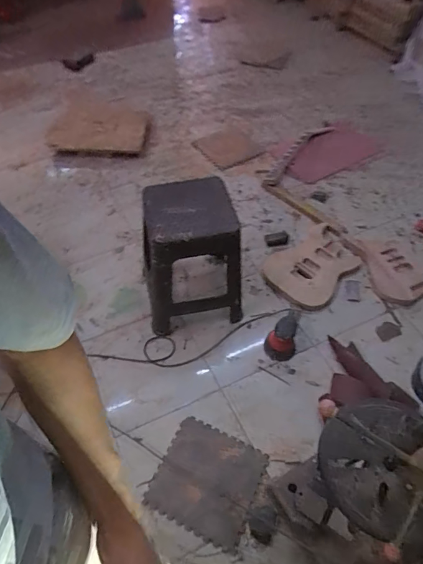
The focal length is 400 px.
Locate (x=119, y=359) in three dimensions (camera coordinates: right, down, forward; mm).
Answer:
(-338, 286, 1440)

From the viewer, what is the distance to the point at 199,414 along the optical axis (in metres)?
1.351

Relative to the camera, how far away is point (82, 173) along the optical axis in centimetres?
209.2

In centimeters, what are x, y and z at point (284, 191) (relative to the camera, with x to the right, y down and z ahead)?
(34.8, -43.2, 199.1)

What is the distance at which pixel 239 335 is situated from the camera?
1.546 meters

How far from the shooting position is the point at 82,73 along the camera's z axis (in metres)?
2.560

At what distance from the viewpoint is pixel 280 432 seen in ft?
4.319

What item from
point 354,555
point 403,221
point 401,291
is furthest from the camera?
point 403,221

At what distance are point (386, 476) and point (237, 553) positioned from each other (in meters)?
0.540

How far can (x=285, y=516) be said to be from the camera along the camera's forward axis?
113.4 centimetres

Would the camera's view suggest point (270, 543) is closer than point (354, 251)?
Yes

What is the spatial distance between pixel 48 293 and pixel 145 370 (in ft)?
3.741

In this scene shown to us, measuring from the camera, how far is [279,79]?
2.573 metres

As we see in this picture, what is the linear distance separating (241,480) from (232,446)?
110mm

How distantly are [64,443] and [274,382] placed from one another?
3.667 ft

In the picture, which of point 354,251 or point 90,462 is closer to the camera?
point 90,462

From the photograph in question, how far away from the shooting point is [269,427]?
4.370ft

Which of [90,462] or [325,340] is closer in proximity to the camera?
[90,462]

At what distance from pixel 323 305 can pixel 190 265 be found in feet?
1.881

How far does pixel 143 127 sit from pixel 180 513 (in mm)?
1747

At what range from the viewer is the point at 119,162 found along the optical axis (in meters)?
2.089

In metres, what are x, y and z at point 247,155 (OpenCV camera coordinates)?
(0.185, -0.668, 2.188)

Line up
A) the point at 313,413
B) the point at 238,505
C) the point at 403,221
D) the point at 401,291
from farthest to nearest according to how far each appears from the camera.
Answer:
the point at 403,221 > the point at 401,291 > the point at 313,413 > the point at 238,505
